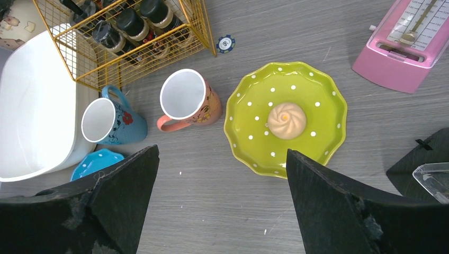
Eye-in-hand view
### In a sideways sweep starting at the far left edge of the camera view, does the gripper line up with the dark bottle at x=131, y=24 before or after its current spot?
before

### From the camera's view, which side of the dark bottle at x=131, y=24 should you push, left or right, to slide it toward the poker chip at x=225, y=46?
left

